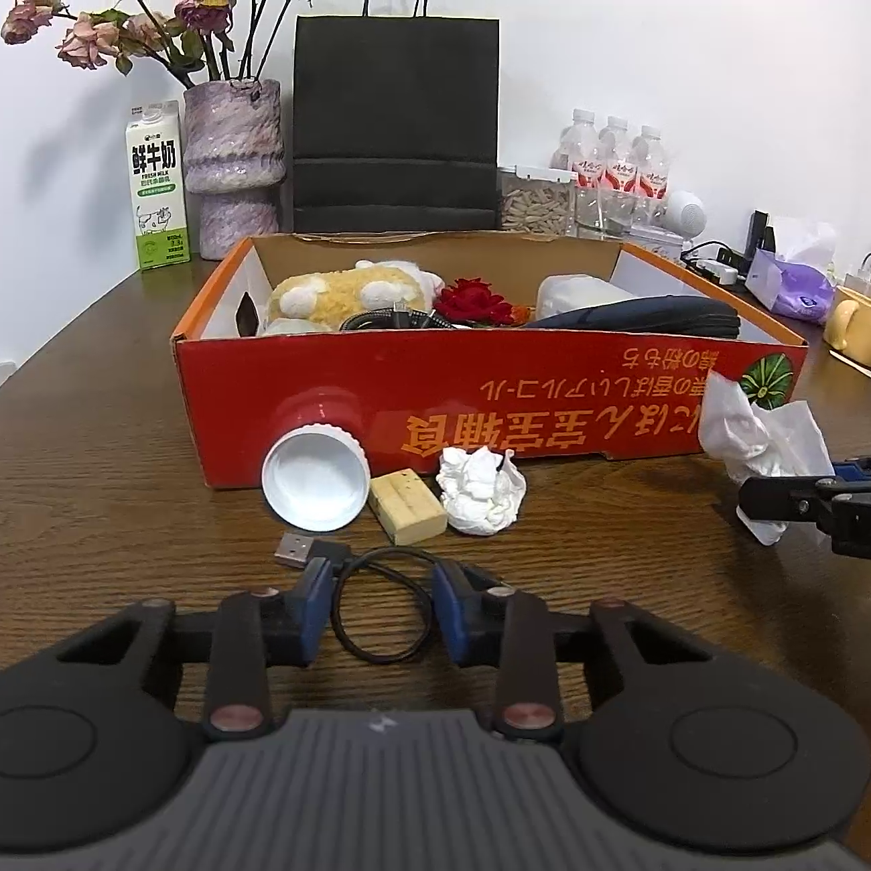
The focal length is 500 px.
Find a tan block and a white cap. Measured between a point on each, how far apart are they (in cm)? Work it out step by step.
Tan block: pixel (408, 507), depth ≈ 19.1 cm
White cap: pixel (315, 479), depth ≈ 18.9 cm
Difference in the image plane ≈ 3.7 cm
Depth difference = 19.1 − 18.9 = 0.2 cm
Straight-line distance = √(difference in the image plane² + depth difference²) = √(3.7² + 0.2²) = 3.7 cm
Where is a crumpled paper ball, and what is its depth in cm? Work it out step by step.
Location: (480, 492)
Edges: (481, 447), (481, 536)
Apparent size = 536 − 447 = 89 px
True size ≈ 3.6 cm
Distance from the camera = focal length × true size / apparent size = 500 × 3.6 / 89 = 20.2 cm
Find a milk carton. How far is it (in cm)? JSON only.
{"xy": [157, 194], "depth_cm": 54.9}
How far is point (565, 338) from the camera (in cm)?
18.6
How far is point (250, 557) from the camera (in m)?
0.19
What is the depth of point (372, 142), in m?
0.53
